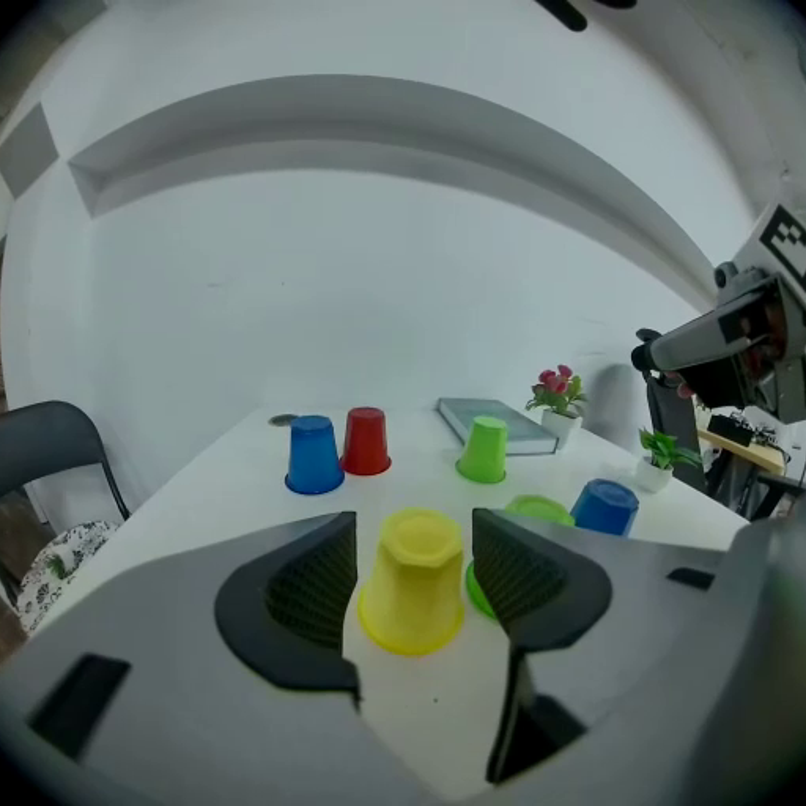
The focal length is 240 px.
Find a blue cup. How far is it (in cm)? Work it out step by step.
Position in the image: (314, 463)
Edge pixels: (290, 454), (337, 454)
Apparent span = 337 − 290 = 47 px
Physical span ≈ 5.3 cm
Distance from the camera = focal length × physical span / apparent span = 240 × 5.3 / 47 = 27.1 cm
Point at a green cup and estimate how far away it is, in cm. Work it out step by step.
Position in the image: (482, 463)
Edge pixels: (466, 448), (505, 450)
Apparent span = √((505 − 466)² + (450 − 448)²) = 39 px
Physical span ≈ 5.3 cm
Distance from the camera = focal length × physical span / apparent span = 240 × 5.3 / 39 = 32.6 cm
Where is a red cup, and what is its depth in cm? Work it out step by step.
Position in the image: (366, 454)
Edge pixels: (345, 441), (386, 441)
Apparent span = 386 − 345 = 41 px
Physical span ≈ 5.3 cm
Distance from the camera = focal length × physical span / apparent span = 240 × 5.3 / 41 = 31.0 cm
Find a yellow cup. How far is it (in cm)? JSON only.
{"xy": [408, 605], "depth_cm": 10.2}
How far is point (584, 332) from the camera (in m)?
0.64
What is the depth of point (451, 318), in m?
0.55
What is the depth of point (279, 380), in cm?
51.5
